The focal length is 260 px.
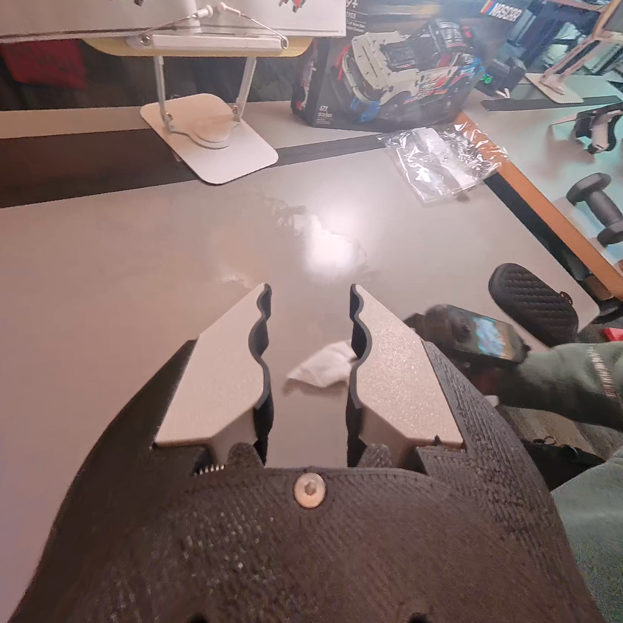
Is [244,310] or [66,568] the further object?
[244,310]

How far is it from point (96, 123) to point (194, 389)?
608 mm

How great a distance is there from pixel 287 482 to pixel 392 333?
63 mm

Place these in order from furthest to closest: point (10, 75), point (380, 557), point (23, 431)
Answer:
point (10, 75) → point (23, 431) → point (380, 557)

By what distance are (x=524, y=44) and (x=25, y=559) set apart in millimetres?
5441

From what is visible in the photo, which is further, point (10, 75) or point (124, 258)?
point (10, 75)

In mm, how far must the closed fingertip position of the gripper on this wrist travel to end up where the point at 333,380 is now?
240

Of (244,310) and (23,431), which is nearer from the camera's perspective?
(244,310)

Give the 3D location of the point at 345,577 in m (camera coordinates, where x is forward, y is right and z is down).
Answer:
(0.040, 0.005, 0.041)

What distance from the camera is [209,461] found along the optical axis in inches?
2.47

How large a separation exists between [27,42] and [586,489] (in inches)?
83.53

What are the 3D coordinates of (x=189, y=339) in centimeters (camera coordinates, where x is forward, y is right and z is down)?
(34.0, -15.9, 3.6)

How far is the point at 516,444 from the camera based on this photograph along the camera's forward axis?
0.062 meters

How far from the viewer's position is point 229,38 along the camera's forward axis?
345 mm

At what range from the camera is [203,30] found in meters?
0.337

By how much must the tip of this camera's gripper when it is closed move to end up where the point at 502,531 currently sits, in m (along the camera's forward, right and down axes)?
(-0.106, 0.034, 0.054)

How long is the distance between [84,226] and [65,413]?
0.250 meters

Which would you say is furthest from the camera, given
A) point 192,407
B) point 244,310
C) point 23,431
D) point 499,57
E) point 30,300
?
point 499,57

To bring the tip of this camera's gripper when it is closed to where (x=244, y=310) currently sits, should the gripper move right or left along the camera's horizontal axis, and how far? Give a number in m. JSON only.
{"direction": "left", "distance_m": 0.028}

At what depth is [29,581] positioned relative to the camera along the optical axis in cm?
22.4

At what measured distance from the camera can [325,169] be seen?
0.546 meters

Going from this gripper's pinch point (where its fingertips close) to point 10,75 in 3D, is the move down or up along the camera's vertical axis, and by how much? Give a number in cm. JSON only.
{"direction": "up", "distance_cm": 112.7}

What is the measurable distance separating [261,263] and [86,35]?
0.306m

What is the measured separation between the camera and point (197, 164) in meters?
0.459

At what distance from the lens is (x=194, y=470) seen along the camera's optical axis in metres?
0.057

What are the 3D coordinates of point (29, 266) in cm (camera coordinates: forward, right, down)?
(32.8, -35.4, -5.6)

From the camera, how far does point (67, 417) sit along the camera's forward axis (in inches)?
10.89
